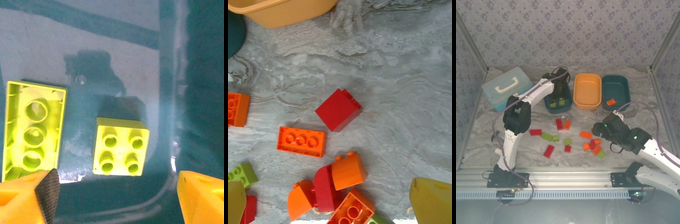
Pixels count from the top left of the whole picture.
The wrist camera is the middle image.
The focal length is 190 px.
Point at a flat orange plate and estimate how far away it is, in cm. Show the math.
Location: (301, 141)
Opposite edges: (299, 153), (303, 129)
Size in pixels = √((303 - 299)² + (153 - 129)²) = 24 px
Actual size ≈ 3.2 cm
Depth = focal length × actual size / size in pixels = 190 × 3.2 / 24 = 25.3 cm
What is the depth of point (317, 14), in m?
0.26
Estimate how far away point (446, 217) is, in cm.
6.7
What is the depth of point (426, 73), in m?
0.21
